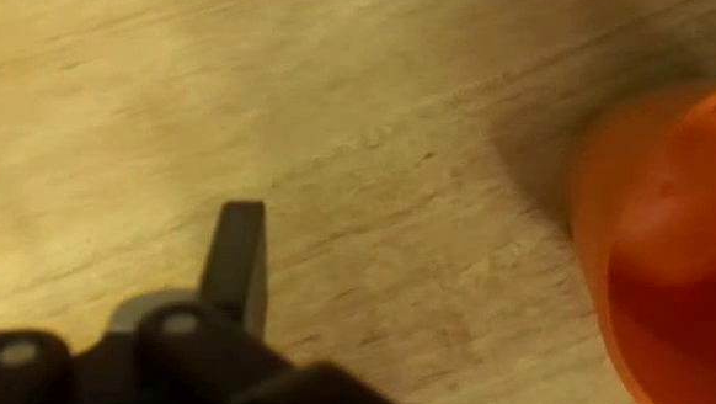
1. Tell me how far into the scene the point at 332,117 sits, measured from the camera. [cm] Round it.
approx. 25 cm
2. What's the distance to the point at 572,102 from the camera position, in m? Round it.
approx. 0.24 m
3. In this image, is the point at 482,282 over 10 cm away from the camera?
yes
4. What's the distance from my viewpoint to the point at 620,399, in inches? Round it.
approx. 10 in
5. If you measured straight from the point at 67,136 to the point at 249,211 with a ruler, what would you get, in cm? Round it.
approx. 12 cm
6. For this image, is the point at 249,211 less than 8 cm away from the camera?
no
